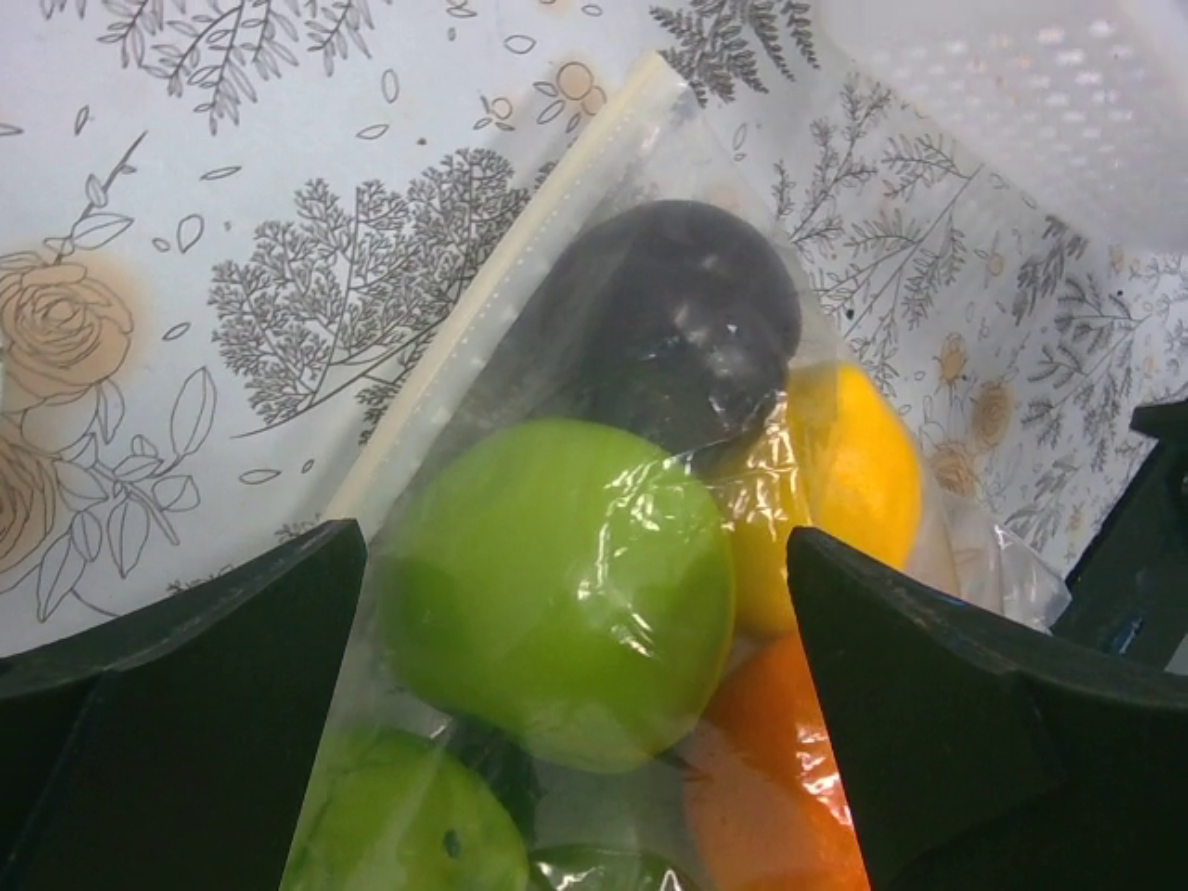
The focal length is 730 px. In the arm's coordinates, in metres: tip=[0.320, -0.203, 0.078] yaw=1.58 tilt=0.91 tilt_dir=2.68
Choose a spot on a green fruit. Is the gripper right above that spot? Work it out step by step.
Green fruit: pixel (559, 585)
Going straight down, the gripper lands at: (572, 540)
Gap right in the picture ≈ -0.005 m
Gap up in the picture ≈ -0.008 m
Picture right, in the arm's axes = (cos(yaw), sin(yaw)) = (cos(1.58), sin(1.58)) = (-0.009, 1.000)
Picture up, in the arm's axes = (-sin(yaw), cos(yaw)) = (-1.000, -0.009)
Move = gap right · picture right + gap up · picture up = -0.005 · (-0.009, 1.000) + (-0.008) · (-1.000, -0.009) = (0.008, -0.005) m
Goal = tip + move = (0.320, -0.203) + (0.008, -0.005) = (0.328, -0.208) m
Distance to move = √(0.008² + (-0.005)²) = 0.009 m
Lined up (within 0.02 m)? 0.009 < 0.02, so yes
